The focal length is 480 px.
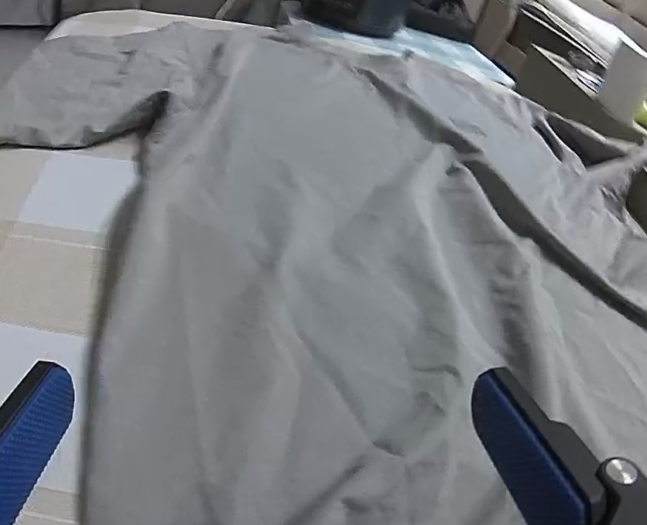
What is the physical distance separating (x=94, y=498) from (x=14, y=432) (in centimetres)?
11.2

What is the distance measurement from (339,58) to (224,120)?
26.9 cm

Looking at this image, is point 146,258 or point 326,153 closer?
point 146,258

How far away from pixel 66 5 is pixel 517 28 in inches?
99.24

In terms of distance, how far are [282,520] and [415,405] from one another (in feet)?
0.31

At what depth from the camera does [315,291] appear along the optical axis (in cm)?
28.0

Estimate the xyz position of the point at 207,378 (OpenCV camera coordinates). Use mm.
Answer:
(-54, 56, 218)

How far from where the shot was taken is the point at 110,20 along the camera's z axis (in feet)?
1.76

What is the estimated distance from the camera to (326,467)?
20.2 cm

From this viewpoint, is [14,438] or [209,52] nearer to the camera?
[14,438]

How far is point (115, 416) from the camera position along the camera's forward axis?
0.609 feet

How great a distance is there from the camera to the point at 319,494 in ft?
0.63

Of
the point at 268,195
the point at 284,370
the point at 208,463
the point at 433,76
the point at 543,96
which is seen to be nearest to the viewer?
the point at 208,463

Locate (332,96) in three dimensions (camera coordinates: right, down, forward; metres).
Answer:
(0.012, -0.180, 0.498)

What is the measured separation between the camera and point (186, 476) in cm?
17.9

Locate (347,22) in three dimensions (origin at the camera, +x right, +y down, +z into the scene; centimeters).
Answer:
(6.6, -55.9, 101.5)

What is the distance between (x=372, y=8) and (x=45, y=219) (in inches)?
38.40

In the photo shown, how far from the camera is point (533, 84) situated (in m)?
0.98

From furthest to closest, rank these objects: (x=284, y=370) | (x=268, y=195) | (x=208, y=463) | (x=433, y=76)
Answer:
(x=433, y=76), (x=268, y=195), (x=284, y=370), (x=208, y=463)

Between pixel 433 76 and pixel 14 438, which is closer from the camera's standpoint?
pixel 14 438

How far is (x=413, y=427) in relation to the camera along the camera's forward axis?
229 millimetres

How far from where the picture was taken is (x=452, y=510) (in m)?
0.20

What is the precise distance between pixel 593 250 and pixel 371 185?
0.24m
